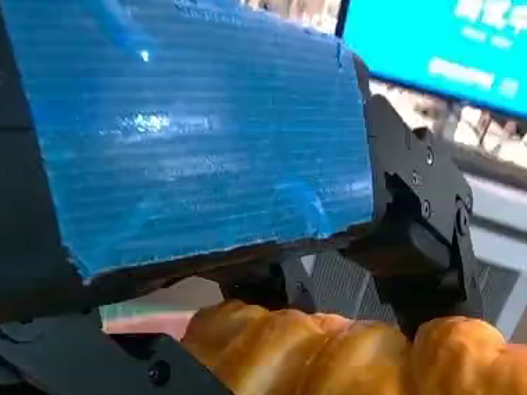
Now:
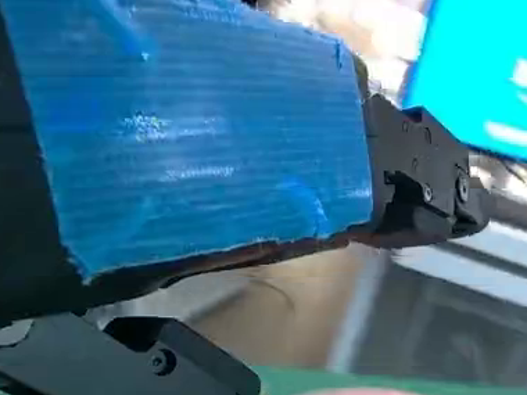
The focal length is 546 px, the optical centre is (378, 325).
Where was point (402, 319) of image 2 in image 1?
[344, 274]
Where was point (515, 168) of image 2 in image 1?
[461, 112]
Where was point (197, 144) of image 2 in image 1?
on the gripper
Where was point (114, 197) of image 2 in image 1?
on the gripper
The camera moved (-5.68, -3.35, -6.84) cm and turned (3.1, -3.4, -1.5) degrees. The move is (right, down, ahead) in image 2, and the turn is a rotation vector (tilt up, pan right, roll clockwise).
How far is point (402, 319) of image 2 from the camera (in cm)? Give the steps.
Same point in image 1: (344, 274)
Lens distortion: small
Corrected for the turn = (344, 274) rotated by (-3.1, 3.4, 1.5) degrees = (377, 303)
Shift in x = 377 - 402 = -25 px
Pixels from centre = 377 - 378 = -1 px
Depth = (focal length · move right - pixels from centre · move ahead) / shift = (546 · (-5.68) - (-1) · (-6.84)) / (-25) = (-3101.28 - 6.84) / (-25) = -3108.12 / (-25) = 124.3 cm
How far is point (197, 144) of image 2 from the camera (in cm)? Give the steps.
Same point in image 1: it moves with the camera, so can't triangulate
Depth ≈ 6.2 cm
